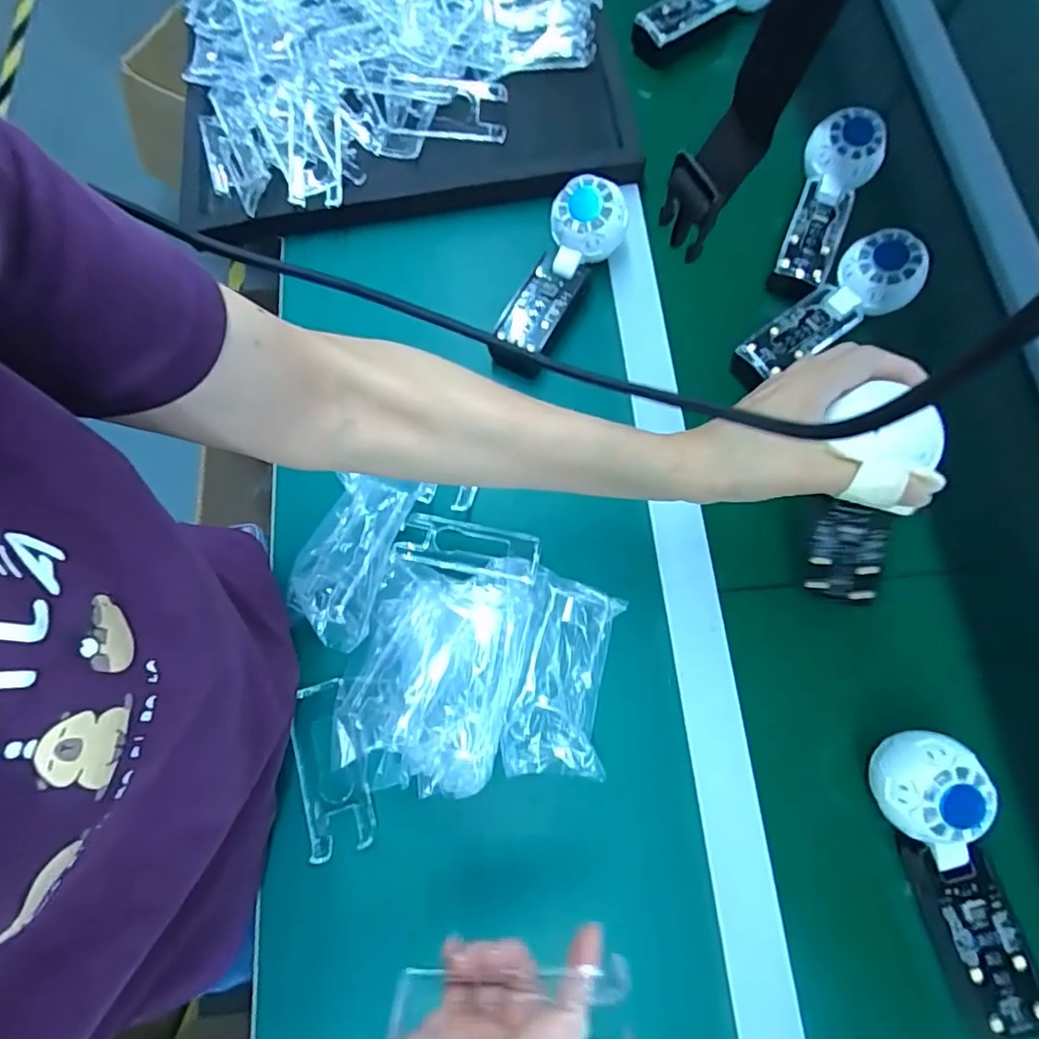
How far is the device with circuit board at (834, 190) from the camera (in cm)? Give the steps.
Edge pixels: (865, 107), (775, 294)
Actual span ≈ 17.9 cm
Span in pixels = sqrt((865 - 775)^2 + (294 - 107)^2) = 208 px
Focal length ≈ 570 px
Depth = focal length * actual span / span in pixels = 570 * 17.9 / 208 = 49.1 cm
